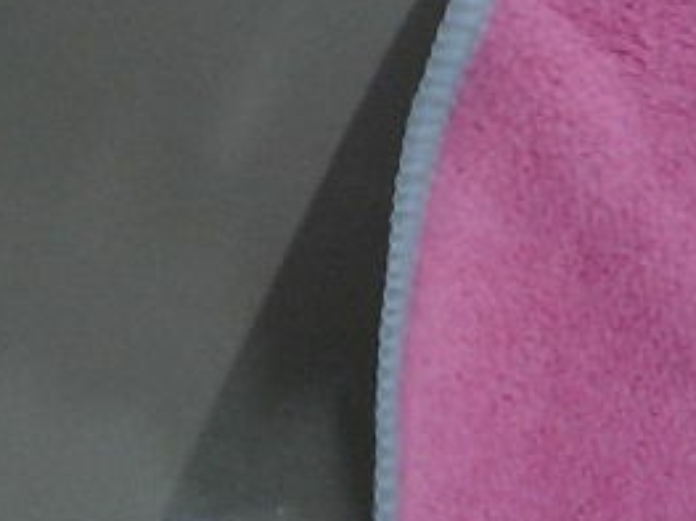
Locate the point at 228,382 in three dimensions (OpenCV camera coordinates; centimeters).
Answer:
(-1.9, 1.9, 19.9)

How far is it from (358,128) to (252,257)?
0.087ft

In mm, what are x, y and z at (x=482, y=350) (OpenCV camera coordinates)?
(22, 14, 204)

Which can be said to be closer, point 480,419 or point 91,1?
point 91,1

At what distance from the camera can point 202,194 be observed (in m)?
0.19

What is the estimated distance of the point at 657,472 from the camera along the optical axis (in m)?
0.21

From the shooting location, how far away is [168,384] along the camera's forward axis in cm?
19.7

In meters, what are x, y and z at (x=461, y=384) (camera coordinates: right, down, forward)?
(0.018, 0.020, 0.204)

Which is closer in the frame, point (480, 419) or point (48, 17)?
point (48, 17)

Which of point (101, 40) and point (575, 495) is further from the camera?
point (575, 495)

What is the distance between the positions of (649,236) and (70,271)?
93 mm

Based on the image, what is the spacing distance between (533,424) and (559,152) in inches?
1.80

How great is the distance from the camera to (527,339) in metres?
0.20

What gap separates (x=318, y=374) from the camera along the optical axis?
0.20 m

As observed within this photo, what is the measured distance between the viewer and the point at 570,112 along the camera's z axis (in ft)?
0.64

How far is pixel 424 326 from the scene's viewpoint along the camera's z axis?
201mm

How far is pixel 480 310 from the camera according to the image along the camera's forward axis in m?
0.20

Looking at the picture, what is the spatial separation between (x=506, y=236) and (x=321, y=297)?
3.1cm

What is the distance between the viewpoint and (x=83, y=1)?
180 mm

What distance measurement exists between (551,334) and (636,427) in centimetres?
2.2

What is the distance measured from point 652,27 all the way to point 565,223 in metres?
0.04
